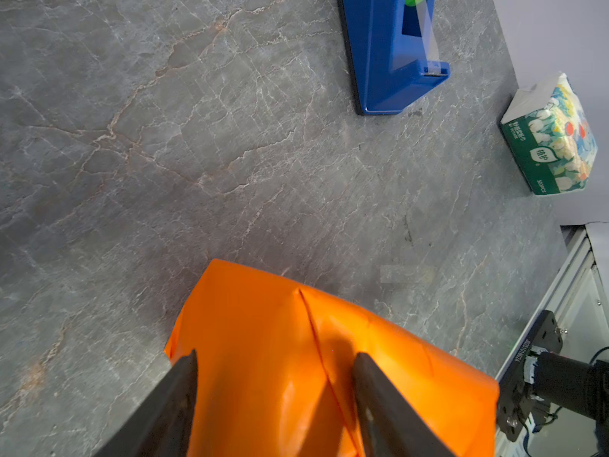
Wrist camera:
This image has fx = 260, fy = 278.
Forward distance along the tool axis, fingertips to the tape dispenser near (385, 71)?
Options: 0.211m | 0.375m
0.211m
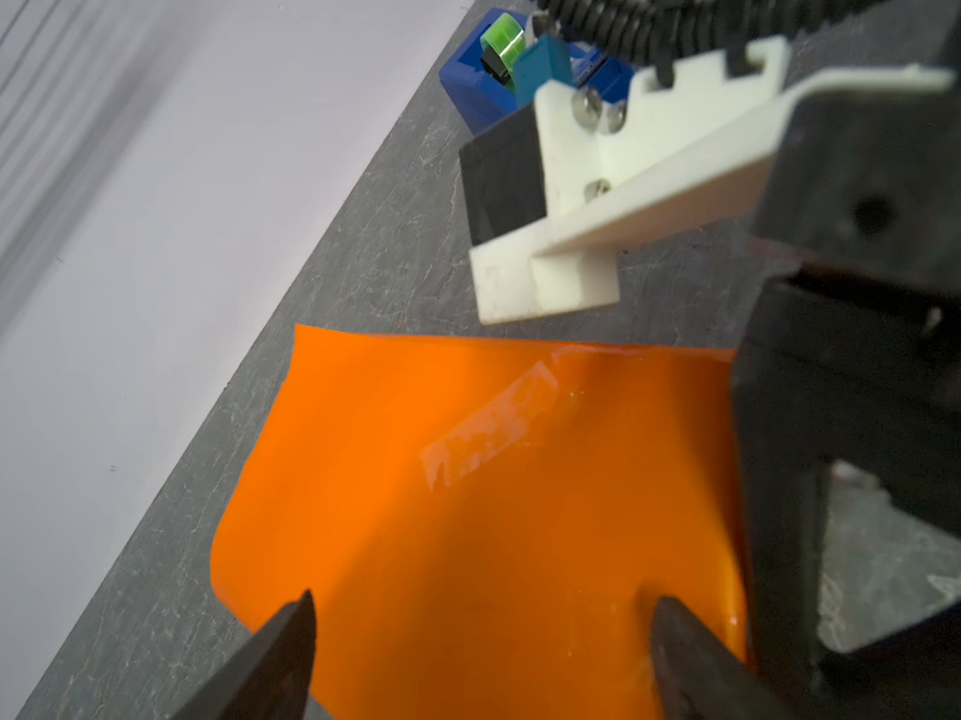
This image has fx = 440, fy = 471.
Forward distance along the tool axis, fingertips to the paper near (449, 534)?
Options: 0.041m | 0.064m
0.041m
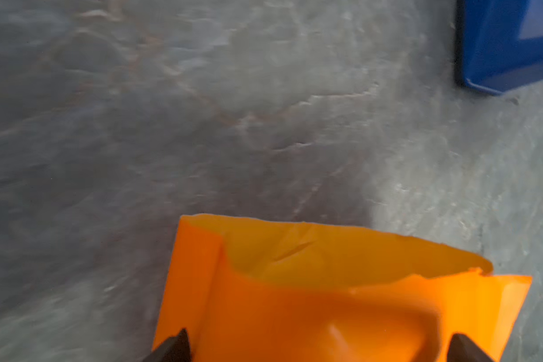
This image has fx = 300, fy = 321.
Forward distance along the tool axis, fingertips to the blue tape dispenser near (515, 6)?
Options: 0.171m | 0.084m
0.171m
